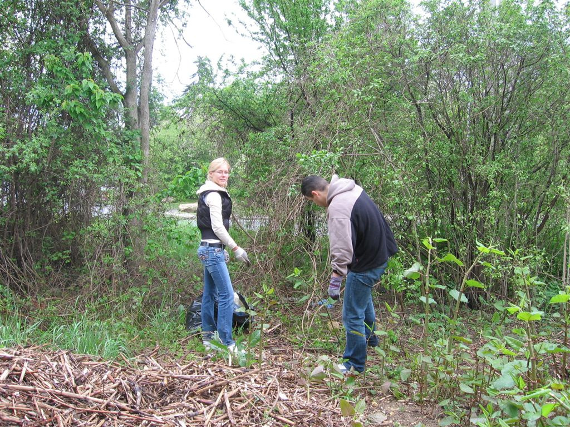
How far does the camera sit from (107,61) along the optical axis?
6.02m

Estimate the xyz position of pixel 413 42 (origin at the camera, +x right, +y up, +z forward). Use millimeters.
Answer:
(1495, 1986, 5027)

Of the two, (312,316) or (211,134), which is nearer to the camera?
(312,316)

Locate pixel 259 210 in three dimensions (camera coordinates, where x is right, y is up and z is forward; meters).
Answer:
(-0.32, 0.03, 5.44)

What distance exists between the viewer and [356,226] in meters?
3.30

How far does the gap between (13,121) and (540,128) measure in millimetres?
6250

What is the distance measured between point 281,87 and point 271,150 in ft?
3.54

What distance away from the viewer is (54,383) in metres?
2.46

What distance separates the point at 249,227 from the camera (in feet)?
18.1

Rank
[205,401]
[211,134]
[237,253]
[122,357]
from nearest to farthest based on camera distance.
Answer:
[205,401] < [122,357] < [237,253] < [211,134]

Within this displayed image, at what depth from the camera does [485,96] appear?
506 cm

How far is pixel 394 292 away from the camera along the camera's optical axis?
5.02 metres

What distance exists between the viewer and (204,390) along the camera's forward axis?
105 inches

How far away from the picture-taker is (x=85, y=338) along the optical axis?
370 cm

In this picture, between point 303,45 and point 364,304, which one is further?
point 303,45

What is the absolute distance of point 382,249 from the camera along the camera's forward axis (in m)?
3.37

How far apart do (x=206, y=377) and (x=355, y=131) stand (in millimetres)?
3016

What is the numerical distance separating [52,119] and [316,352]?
4057mm

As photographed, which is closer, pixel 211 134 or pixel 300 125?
pixel 300 125

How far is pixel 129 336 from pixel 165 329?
343 millimetres

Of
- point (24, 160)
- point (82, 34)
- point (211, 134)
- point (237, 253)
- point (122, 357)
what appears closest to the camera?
point (122, 357)

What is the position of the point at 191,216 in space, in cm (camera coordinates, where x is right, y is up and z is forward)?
(-158, -4, 732)

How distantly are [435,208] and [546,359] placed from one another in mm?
2054
